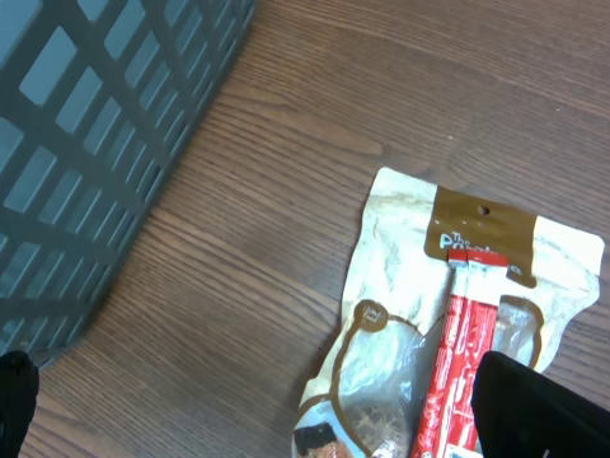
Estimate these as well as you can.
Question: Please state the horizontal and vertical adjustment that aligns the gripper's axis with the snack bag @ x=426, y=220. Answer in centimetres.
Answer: 12.6 centimetres right and 4.9 centimetres down.

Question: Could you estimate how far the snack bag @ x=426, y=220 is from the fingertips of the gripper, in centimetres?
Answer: Around 23.6 centimetres.

